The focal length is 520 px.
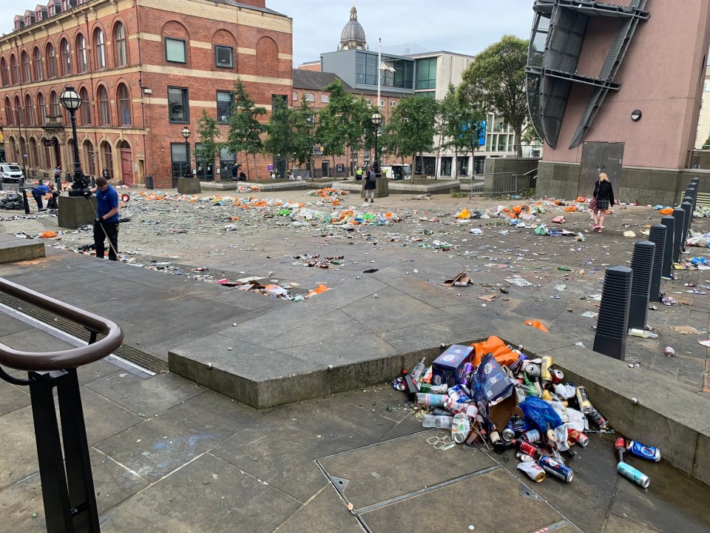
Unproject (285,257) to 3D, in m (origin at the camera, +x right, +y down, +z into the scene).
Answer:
(-1.65, -0.20, 12.35)

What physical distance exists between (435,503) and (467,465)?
521 mm

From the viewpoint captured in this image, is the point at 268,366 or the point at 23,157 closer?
the point at 268,366

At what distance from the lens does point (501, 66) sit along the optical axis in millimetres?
36719

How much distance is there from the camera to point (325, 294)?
23.1ft

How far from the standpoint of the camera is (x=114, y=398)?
14.3ft

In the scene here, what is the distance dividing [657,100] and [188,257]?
64.8ft

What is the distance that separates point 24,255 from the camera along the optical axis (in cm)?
980

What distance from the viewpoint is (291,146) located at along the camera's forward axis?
41.7 meters

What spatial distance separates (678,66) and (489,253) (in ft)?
46.7

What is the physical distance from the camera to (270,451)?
3.72 m

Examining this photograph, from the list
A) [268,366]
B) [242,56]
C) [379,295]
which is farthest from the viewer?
[242,56]

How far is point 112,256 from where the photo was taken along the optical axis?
11766mm

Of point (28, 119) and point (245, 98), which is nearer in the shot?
point (245, 98)

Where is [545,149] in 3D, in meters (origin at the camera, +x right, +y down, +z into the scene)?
(9.44, -5.77, 25.70)

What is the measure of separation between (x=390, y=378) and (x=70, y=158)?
58699 mm

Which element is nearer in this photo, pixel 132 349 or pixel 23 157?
pixel 132 349

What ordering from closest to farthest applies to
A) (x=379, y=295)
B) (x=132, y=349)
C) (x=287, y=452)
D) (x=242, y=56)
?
(x=287, y=452), (x=132, y=349), (x=379, y=295), (x=242, y=56)

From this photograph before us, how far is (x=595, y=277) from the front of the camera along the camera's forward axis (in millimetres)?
10352

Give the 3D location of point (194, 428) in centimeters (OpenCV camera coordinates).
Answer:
(-123, 124, 397)

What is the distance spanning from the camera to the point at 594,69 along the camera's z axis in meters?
22.9

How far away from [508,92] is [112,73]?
33325mm

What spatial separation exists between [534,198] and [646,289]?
66.9 feet
